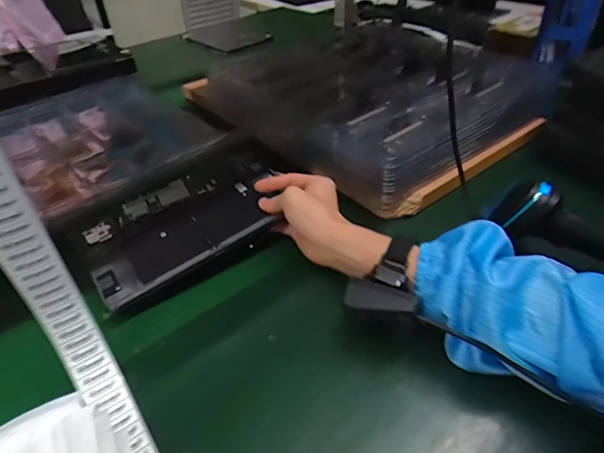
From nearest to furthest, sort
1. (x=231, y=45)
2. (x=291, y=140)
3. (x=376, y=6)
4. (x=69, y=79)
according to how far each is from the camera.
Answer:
(x=291, y=140)
(x=69, y=79)
(x=231, y=45)
(x=376, y=6)

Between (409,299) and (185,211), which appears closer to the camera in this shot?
(409,299)

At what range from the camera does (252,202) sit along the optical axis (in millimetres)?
527

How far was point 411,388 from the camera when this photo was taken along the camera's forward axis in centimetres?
37.7

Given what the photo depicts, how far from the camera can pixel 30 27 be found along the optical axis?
112.1cm

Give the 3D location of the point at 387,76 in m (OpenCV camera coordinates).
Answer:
(0.141, -0.249, 0.704)

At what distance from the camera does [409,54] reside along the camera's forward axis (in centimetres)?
75.1

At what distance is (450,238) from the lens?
0.403m

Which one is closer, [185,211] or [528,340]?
[528,340]

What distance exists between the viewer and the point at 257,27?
124.4cm

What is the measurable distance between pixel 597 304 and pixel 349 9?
1.059 metres

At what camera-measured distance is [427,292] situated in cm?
39.5

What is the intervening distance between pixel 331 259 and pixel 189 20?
8.517 ft

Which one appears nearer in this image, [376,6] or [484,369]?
[484,369]

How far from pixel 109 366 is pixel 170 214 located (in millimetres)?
207

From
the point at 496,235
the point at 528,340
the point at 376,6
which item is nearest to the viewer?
the point at 528,340

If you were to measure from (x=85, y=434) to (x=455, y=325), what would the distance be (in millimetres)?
291

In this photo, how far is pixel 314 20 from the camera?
125.7 cm

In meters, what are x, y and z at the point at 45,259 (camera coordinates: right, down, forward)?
(-0.194, 0.025, 0.321)

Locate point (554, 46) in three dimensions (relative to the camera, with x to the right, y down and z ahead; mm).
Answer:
(467, -333, 786)

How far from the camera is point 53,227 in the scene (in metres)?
0.539

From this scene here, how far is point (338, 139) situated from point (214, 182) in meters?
0.175

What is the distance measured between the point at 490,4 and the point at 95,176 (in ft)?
3.219
